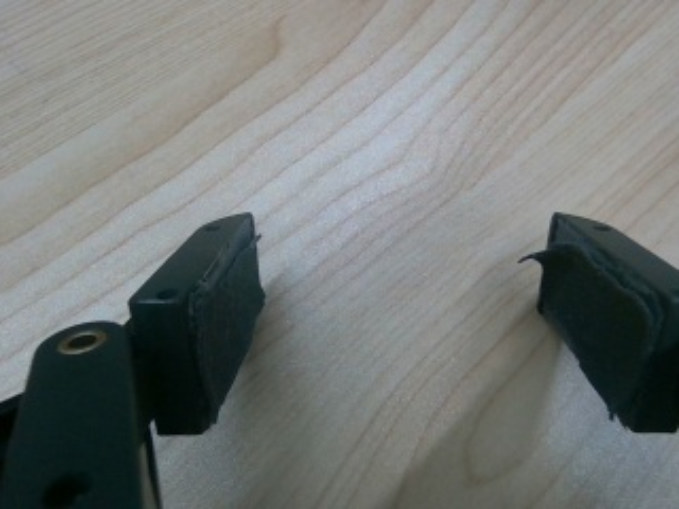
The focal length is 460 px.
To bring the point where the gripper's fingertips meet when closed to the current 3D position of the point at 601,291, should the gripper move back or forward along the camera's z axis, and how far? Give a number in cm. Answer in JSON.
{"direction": "back", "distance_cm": 3.6}

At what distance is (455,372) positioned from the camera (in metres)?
0.102

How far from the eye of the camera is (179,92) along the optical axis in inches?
5.67

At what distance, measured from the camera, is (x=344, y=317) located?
0.109m

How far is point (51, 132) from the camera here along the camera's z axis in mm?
140

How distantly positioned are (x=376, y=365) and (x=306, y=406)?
0.70 inches

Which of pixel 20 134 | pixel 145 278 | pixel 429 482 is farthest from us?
pixel 20 134

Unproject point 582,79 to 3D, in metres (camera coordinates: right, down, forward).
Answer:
(0.075, -0.054, 0.137)

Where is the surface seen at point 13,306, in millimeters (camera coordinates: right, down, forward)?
(-79, 13, 116)

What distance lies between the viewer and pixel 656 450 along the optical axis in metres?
0.091

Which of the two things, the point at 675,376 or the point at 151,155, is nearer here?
the point at 675,376

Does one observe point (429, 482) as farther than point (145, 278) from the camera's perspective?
No

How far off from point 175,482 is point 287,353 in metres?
0.034

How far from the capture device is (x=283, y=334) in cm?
10.9

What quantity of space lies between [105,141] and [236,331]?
86mm

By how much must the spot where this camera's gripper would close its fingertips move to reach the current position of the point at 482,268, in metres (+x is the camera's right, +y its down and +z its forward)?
(0.018, 0.001, 0.002)

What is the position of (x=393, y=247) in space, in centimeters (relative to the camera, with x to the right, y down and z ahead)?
(1.4, -0.2, 11.6)

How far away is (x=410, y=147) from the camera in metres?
0.130

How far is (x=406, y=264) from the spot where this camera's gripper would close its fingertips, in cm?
0.4

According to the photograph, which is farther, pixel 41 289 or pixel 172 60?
pixel 172 60

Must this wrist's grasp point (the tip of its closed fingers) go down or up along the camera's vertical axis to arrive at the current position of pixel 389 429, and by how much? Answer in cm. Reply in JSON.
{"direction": "down", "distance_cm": 3.5}

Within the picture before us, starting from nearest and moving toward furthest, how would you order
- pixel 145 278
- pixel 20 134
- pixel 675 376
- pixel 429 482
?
pixel 675 376
pixel 429 482
pixel 145 278
pixel 20 134

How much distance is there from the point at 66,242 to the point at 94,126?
0.039m

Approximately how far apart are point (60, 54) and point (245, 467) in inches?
5.58

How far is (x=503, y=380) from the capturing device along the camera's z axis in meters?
0.100

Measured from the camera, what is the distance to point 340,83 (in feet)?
0.466

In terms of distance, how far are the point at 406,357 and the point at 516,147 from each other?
0.225 ft
